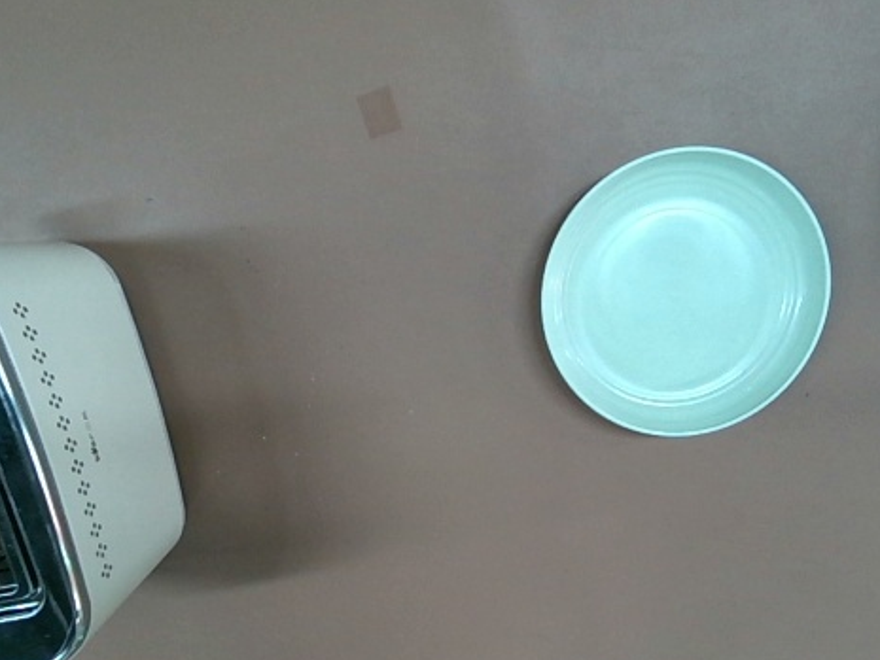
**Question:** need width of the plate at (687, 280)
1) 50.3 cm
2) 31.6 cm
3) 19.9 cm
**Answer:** 3

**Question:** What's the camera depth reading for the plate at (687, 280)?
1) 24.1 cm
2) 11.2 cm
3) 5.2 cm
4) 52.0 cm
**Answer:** 4

